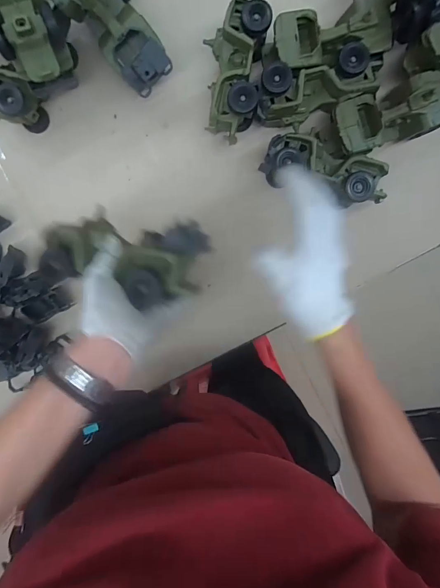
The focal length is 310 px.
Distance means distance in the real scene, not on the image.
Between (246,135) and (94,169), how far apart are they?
0.273m

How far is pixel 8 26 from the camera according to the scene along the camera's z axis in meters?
0.372

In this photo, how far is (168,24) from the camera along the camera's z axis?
0.500 meters

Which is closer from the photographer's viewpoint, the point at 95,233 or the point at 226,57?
the point at 95,233

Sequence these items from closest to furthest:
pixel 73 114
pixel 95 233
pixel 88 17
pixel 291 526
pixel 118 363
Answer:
pixel 291 526
pixel 118 363
pixel 95 233
pixel 88 17
pixel 73 114

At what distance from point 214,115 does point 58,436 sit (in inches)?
17.78

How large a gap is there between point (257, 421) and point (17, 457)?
25.1cm

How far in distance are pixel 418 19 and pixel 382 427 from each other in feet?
1.731

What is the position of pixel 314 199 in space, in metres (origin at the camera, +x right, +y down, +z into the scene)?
(0.095, -0.096, 0.315)

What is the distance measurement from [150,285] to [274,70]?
1.214 feet

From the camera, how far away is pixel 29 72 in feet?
1.294

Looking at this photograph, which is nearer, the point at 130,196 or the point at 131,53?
the point at 131,53

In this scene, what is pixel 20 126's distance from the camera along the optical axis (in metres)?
0.508

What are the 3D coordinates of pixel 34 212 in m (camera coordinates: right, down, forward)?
(-0.325, -0.143, 0.532)

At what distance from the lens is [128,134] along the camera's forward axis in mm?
524

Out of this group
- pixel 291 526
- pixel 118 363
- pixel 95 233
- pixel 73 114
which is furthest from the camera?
pixel 73 114

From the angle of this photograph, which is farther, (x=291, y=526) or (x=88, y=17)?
(x=88, y=17)

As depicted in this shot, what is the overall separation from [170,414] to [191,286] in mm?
156

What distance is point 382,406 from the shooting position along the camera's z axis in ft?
1.097

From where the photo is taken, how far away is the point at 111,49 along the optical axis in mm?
445

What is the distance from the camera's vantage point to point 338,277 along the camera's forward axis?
32.7 cm

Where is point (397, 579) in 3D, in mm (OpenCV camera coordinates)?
(103, 165, 191)

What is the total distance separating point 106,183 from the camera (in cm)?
53.6
